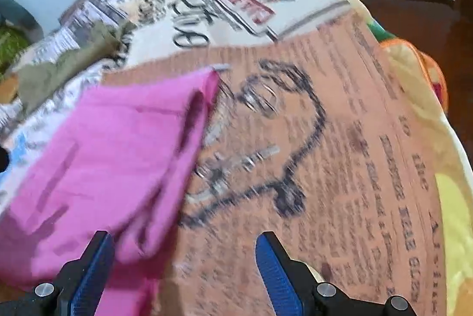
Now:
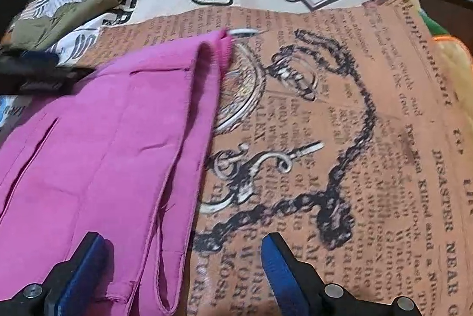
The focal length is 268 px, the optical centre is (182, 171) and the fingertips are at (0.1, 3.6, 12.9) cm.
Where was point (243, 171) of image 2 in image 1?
[219, 173]
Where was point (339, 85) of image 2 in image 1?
[295, 100]
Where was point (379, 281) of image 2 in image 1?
[333, 241]
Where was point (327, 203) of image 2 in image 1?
[282, 187]
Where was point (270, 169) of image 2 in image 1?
[239, 170]
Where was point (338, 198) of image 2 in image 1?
[291, 183]
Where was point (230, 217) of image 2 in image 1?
[211, 204]
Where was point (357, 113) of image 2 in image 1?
[309, 120]
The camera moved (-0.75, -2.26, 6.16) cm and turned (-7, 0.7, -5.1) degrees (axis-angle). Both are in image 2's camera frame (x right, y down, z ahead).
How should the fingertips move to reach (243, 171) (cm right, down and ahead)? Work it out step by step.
Match in image 1: (219, 173)
Lens distortion: small
With the camera's turn undone = (219, 173) rotated by (7, -0.7, 5.1) degrees = (217, 143)
Parallax in y = 143 - 171 = -28 px
Pixels from centre = 143 - 171 = -28 px
Depth = (focal length * move down - pixels from centre * move ahead) / parallax = (268 * (-2.26) - (-28) * 6.16) / (-28) = (-605.68 - (-172.48)) / (-28) = -433.2 / (-28) = 15.5 cm
Right of the camera = (x - centre x) * depth / focal length = (243 - 182) * 15.5 / 268 = 3.5 cm
Down from the camera = (y - centre y) * depth / focal length = (171 - 171) * 15.5 / 268 = 0.0 cm
From the fingertips = (right, down, depth) - fingertips = (3.5, 0.0, 15.5) - (0.1, 3.6, 12.9) = (3.4, -3.6, 2.6) cm
If I closed now, would that point be between the fingertips? no
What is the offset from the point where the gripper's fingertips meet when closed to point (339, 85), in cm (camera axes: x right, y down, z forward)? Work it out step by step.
Match in image 1: (295, 100)
Lens distortion: too large to triangulate
Depth by eye ≈ 18.5 cm
Right of the camera ≈ 13.0 cm
Down from the camera ≈ -7.1 cm
From the fingertips = (right, down, depth) - fingertips = (13.0, -7.1, 18.5) - (0.1, 3.6, 12.9) = (12.9, -10.7, 5.6) cm
If I closed now, would that point be between the fingertips? no
